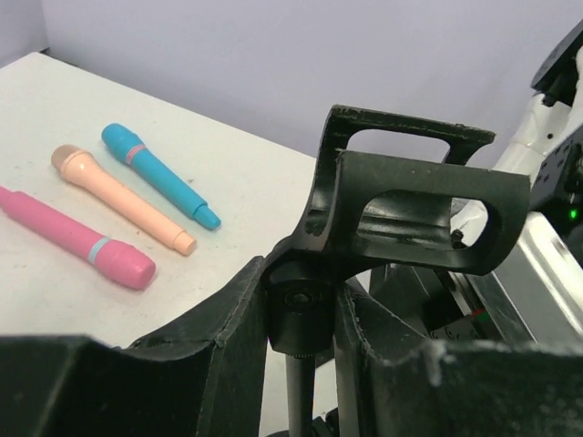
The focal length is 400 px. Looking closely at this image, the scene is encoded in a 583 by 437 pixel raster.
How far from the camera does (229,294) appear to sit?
10.5 cm

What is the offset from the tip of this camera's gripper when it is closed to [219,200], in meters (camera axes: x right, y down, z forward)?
(-0.118, -0.047, 0.485)

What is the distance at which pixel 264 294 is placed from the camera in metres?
0.12

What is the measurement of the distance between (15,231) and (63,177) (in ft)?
0.31

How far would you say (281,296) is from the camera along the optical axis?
0.12 m

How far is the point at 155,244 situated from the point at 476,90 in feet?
1.91

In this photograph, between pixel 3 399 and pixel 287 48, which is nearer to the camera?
pixel 3 399

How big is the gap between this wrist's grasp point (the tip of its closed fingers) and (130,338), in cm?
37.4

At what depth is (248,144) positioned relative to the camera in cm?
75.0

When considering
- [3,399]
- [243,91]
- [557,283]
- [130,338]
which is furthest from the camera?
[243,91]

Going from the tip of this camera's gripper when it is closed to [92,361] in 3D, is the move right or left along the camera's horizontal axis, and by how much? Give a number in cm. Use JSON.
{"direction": "left", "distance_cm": 2.3}

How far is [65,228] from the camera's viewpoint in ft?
1.61

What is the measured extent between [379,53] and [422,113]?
0.447 ft

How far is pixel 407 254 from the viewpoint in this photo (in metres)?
0.10

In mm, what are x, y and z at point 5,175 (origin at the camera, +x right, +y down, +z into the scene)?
(-389, -59, 556)

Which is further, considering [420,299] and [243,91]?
[243,91]

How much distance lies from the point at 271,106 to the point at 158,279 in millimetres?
418

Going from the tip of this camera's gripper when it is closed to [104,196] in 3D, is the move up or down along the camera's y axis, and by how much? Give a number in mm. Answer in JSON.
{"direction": "up", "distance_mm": 49}

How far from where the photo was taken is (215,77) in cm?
76.4

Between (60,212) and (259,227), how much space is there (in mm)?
264

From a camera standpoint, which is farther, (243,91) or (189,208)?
(243,91)

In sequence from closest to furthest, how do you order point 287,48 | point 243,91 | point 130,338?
point 130,338 → point 287,48 → point 243,91

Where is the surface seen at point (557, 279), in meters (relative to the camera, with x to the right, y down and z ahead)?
(0.089, 0.020, 0.125)

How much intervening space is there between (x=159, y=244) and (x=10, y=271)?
166mm

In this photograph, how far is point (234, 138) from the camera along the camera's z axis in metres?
0.75

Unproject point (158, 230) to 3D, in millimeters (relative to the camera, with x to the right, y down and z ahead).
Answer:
(-176, 16, 537)

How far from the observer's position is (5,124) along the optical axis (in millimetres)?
619
